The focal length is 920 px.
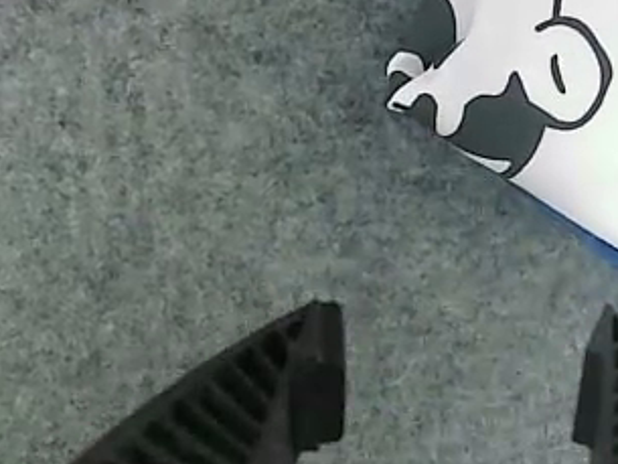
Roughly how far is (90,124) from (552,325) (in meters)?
0.15

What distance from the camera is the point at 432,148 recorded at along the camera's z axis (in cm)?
26.8

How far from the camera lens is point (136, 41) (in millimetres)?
252

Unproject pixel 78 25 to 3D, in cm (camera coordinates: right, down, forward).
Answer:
(-6.2, -5.6, 25.0)

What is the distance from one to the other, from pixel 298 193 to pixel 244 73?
37mm

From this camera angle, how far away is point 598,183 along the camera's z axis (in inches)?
8.91

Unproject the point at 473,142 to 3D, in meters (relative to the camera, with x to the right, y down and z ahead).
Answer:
(0.040, -0.022, 0.221)

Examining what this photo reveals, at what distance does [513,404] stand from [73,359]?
13.0cm

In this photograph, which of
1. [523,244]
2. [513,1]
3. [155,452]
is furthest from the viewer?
[523,244]

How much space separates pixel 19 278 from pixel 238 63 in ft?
0.27

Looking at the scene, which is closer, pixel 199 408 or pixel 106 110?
pixel 199 408

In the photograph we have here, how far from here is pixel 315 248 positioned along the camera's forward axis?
0.877ft

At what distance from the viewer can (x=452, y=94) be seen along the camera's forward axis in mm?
215

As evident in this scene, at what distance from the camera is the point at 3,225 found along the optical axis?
0.26 m

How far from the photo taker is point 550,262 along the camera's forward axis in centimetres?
27.8

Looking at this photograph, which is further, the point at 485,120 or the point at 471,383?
the point at 471,383

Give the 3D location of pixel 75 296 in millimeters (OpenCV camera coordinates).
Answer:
(-64, 18, 261)

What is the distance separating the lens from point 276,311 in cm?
26.9

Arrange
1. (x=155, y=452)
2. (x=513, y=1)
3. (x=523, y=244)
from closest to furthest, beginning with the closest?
(x=155, y=452) → (x=513, y=1) → (x=523, y=244)

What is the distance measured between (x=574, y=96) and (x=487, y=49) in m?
0.03

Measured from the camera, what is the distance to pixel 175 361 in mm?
267

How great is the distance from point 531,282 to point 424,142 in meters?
0.06

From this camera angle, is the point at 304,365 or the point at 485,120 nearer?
the point at 304,365
